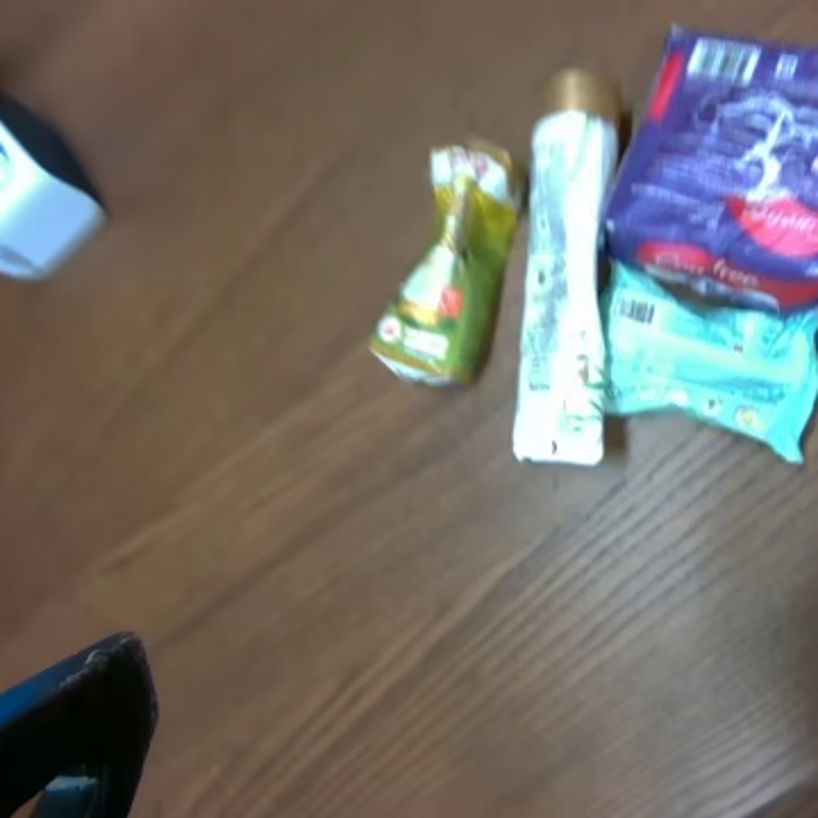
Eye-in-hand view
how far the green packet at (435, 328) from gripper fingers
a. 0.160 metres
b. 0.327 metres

b. 0.327 metres

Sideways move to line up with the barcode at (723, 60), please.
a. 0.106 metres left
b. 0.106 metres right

b. 0.106 metres right

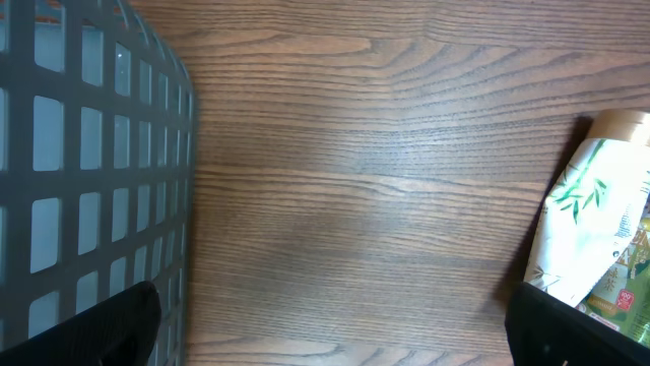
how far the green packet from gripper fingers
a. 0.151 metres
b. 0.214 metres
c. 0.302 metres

c. 0.302 metres

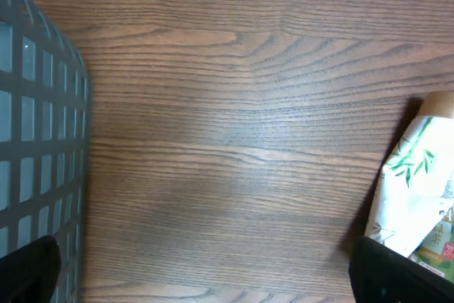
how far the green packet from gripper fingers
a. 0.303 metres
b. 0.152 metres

a. 0.303 metres

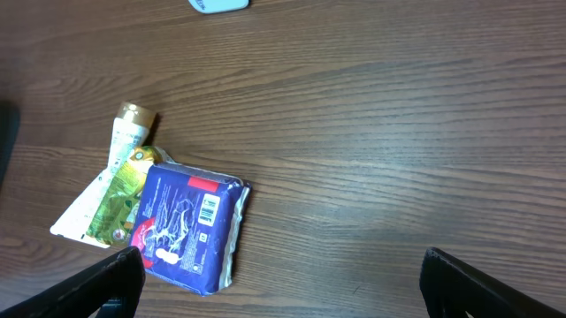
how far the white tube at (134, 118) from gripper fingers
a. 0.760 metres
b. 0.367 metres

b. 0.367 metres

